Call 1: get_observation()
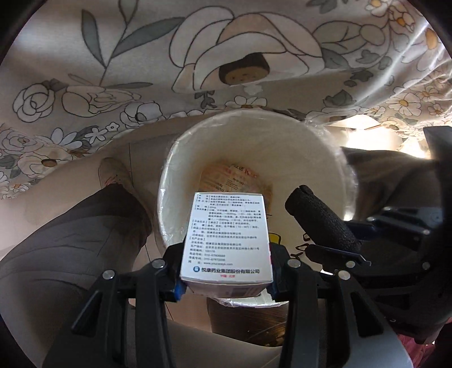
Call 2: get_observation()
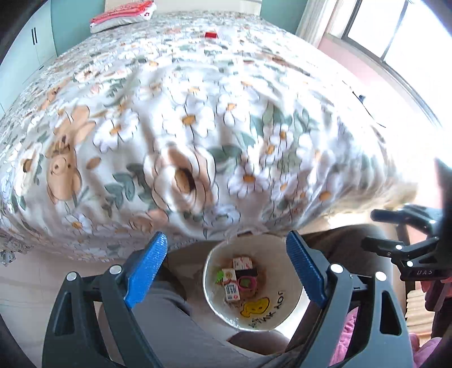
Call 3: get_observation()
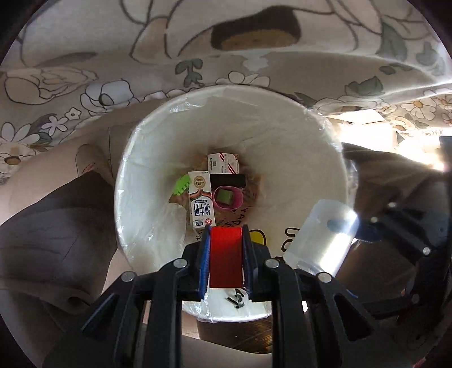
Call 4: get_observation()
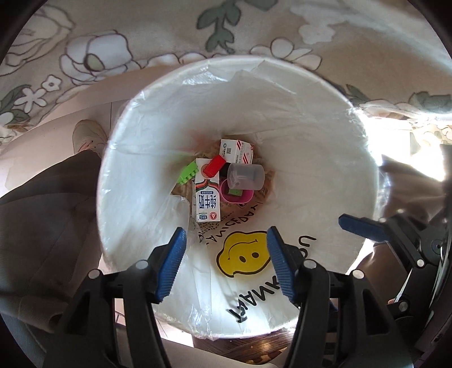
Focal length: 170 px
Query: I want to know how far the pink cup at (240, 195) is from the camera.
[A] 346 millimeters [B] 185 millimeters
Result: A
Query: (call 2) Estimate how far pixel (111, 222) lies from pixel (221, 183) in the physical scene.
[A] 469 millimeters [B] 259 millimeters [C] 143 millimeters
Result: C
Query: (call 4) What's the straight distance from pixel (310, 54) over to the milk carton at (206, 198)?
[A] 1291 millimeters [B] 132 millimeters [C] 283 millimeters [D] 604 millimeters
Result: C
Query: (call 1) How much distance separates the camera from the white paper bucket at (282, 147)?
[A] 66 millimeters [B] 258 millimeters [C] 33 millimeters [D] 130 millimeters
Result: B
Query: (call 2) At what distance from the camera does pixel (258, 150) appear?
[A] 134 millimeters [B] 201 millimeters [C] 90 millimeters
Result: B
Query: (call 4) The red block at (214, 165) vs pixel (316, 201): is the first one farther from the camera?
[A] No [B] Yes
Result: B
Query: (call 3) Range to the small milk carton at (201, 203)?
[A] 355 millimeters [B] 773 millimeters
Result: A
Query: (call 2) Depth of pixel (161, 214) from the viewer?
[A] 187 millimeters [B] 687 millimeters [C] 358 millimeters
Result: A
